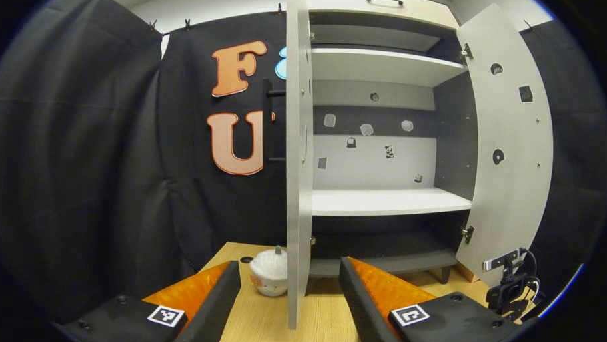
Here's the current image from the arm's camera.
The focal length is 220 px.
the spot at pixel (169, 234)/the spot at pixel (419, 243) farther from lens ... spot at pixel (169, 234)
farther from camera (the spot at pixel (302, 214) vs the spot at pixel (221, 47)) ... spot at pixel (221, 47)
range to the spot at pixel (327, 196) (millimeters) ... 686
